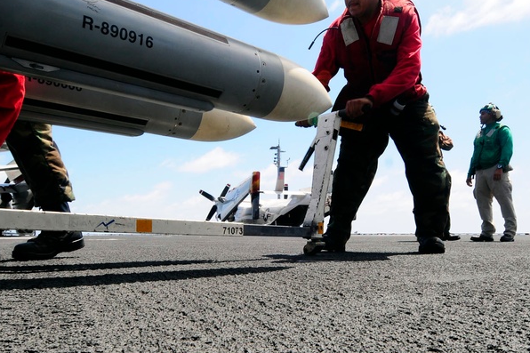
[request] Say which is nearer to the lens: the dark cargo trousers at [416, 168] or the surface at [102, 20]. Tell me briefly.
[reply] It looks like the surface at [102, 20] is nearer.
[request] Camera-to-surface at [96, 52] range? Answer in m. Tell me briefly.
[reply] Approximately 2.09 m.
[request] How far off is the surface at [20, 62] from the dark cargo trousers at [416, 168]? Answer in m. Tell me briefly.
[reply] Looks like 2.02 m.
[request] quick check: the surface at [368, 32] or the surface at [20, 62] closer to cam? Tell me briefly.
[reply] The surface at [20, 62] is nearer the lens.
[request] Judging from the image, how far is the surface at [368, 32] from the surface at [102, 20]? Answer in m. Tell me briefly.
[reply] About 1.41 m apart.
